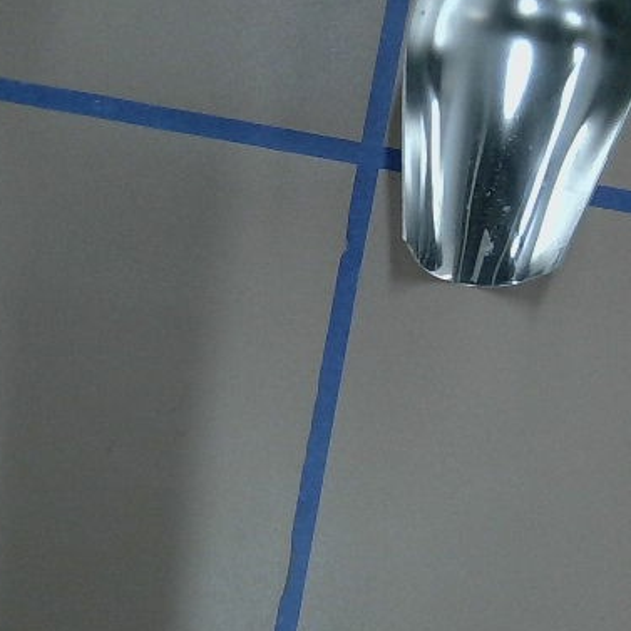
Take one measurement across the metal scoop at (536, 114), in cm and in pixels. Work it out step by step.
Real size ≈ 9.0 cm
Opposite edges: (402, 114), (626, 114)
Size in pixels = 626 - 402 = 224 px
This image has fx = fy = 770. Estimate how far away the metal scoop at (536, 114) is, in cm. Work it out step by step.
Distance = focal length · real size / size in pixels = 770 · 9.0 / 224 = 30.9 cm
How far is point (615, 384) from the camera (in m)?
0.35
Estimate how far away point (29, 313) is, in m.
0.34
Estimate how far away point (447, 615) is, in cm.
35.5
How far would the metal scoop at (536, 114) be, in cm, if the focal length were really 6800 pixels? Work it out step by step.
Distance = focal length · real size / size in pixels = 6800 · 9.0 / 224 = 273.2 cm
